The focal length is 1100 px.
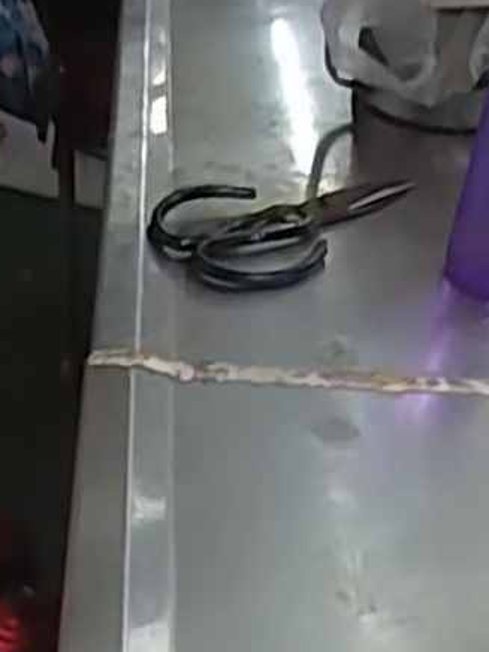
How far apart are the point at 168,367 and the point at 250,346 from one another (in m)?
0.068

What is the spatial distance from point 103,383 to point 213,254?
0.146 meters

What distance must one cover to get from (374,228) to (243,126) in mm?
156

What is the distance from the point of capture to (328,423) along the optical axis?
551 mm

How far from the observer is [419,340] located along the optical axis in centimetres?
65.3

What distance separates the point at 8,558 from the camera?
1036mm

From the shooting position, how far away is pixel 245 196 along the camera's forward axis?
0.737 m

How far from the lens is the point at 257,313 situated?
0.650 meters

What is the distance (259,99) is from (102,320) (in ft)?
1.083

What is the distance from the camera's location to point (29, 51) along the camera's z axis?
1.431m

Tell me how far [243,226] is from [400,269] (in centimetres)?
10.3

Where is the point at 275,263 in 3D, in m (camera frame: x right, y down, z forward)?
(0.020, -0.037, 0.686)

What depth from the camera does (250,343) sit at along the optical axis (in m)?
0.627

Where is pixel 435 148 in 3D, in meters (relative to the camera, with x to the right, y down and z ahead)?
(0.150, -0.137, 0.878)

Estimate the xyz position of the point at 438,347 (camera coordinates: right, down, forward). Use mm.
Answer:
(116, 13, 651)

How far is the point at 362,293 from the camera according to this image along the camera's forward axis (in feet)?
2.238

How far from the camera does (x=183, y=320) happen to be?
625 millimetres

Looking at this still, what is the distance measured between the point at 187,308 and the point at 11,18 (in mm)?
888
